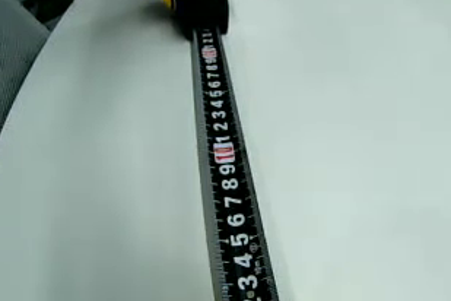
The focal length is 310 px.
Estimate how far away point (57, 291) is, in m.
0.128
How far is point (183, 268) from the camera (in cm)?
13.7
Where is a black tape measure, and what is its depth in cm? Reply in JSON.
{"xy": [243, 272], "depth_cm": 12.7}
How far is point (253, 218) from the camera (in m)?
0.145
